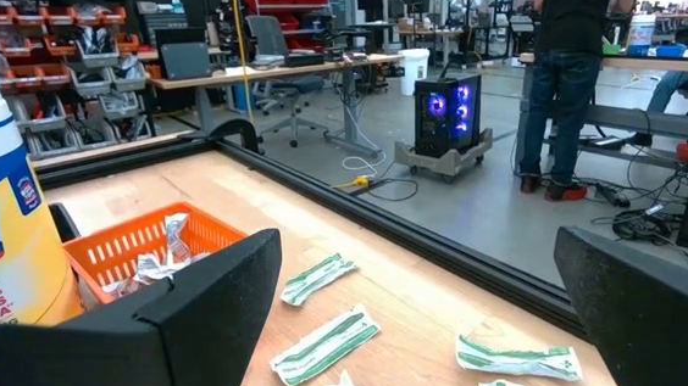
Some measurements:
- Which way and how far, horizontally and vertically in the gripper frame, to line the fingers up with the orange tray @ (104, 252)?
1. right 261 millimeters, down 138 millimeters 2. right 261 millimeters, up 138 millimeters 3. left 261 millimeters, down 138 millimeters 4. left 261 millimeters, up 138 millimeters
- 3. left 261 millimeters, down 138 millimeters
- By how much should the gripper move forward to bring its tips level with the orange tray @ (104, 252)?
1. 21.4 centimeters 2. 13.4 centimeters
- 1. 21.4 centimeters
